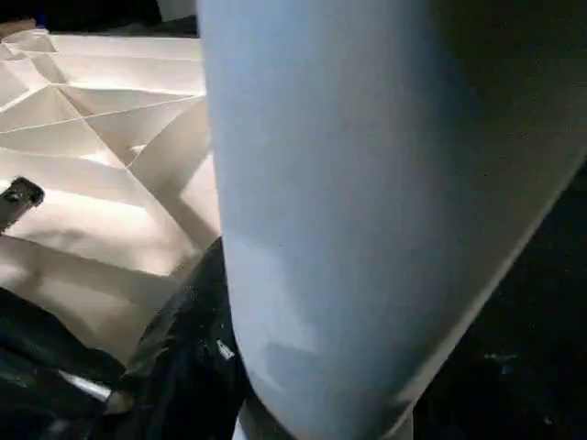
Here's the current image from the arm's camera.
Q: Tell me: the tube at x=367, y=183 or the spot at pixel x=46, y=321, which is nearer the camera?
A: The tube at x=367, y=183
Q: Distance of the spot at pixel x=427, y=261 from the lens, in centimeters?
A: 4.6 cm
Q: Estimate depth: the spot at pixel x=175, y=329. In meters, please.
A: 0.071 m
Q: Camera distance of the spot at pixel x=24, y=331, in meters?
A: 0.175 m
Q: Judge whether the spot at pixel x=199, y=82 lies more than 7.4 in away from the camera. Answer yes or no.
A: Yes
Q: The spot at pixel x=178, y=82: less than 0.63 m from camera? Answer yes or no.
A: Yes
